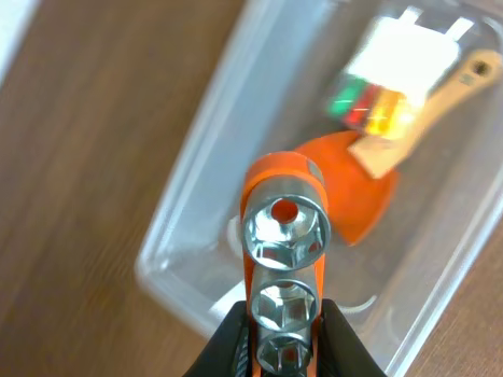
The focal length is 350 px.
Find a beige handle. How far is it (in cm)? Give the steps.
Pixel: (378, 152)
Edges: (362, 164), (502, 57)
Size in pixels = √((502 − 362)² + (164 − 57)²) = 176 px
True size ≈ 13.8 cm
Distance from the camera = focal length × true size / size in pixels = 350 × 13.8 / 176 = 27.4 cm
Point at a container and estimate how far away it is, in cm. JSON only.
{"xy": [392, 276], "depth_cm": 30.5}
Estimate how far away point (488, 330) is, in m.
0.287
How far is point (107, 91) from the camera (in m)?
0.373
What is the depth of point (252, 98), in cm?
26.4
